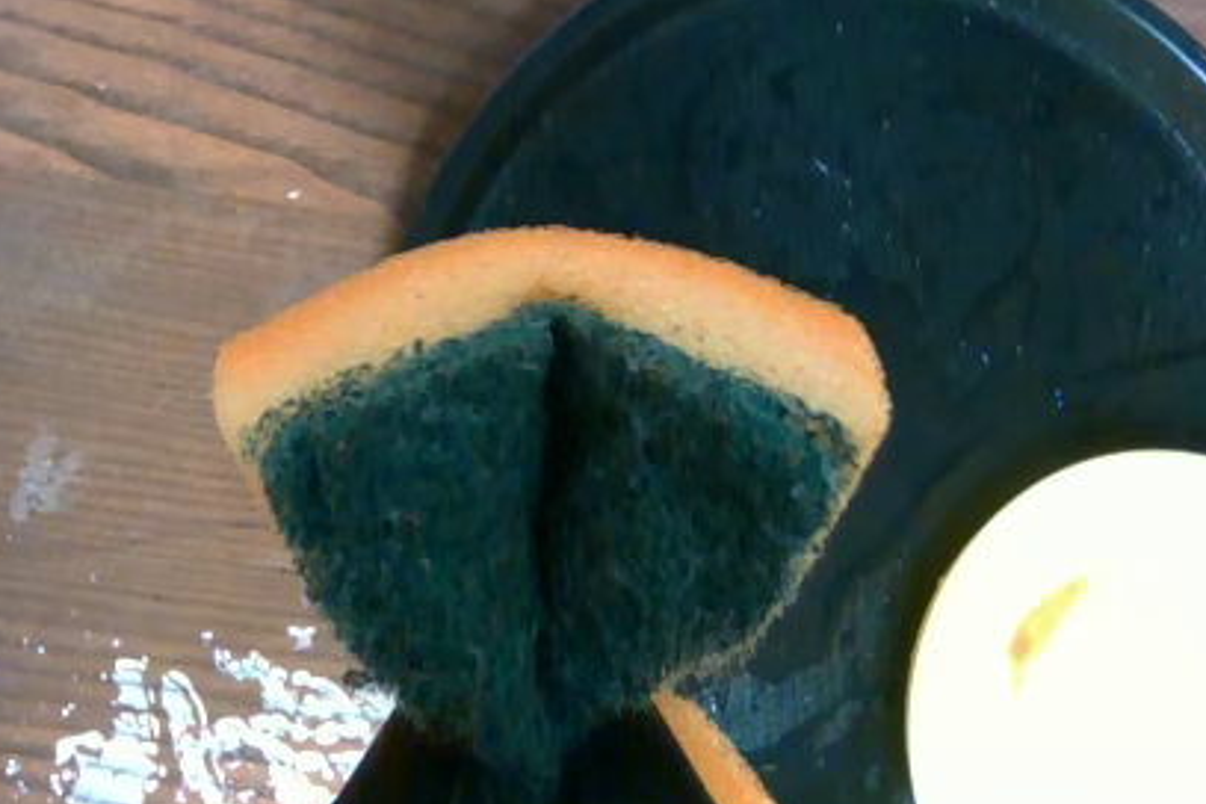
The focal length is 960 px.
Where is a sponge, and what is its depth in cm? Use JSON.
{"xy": [557, 421], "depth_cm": 7.0}
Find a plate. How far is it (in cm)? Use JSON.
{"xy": [870, 101], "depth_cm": 32.8}
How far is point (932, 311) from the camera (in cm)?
33.1
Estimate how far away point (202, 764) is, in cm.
27.7
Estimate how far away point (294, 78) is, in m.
0.292
